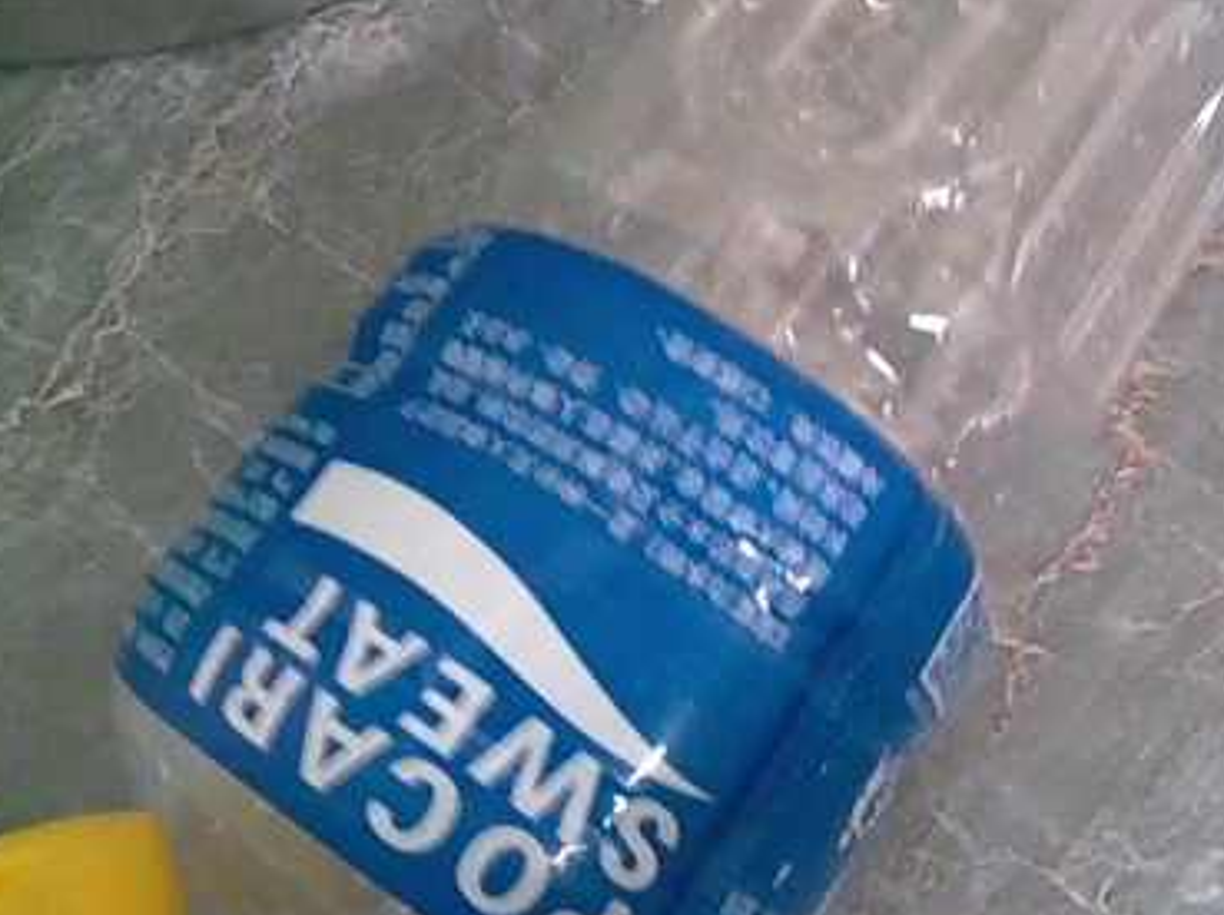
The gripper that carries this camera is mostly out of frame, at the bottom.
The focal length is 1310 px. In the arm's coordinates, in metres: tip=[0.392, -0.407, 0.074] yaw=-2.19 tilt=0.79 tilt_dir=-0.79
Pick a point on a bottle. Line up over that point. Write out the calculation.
Bottle: at (539, 671)
Where the gripper would land: (720, 900)
Offset right in the image: about -0.014 m
Offset up in the image: about 0.015 m
Image right, in the arm's axes = (cos(yaw), sin(yaw)) = (cos(-2.19), sin(-2.19)) = (-0.580, -0.814)
Image up, in the arm's axes = (-sin(yaw), cos(yaw)) = (0.814, -0.580)
Move = offset right * image right + offset up * image up = -0.014 * (-0.580, -0.814) + 0.015 * (0.814, -0.580) = (0.020, 0.003) m
Goal = tip + move = (0.392, -0.407) + (0.020, 0.003) = (0.412, -0.404) m
Distance to move = sqrt(0.020^2 + 0.003^2) = 0.02022 m
Already lined up (within 0.02 m)? 0.02022 >= 0.02, so no
